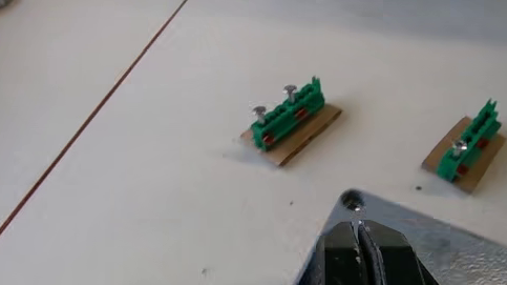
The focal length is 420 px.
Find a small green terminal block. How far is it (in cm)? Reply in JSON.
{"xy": [464, 154], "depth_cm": 19.5}
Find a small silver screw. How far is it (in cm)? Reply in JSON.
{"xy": [289, 88], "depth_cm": 20.7}
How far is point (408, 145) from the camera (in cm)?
21.9
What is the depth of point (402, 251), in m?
0.076
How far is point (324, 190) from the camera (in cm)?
20.4
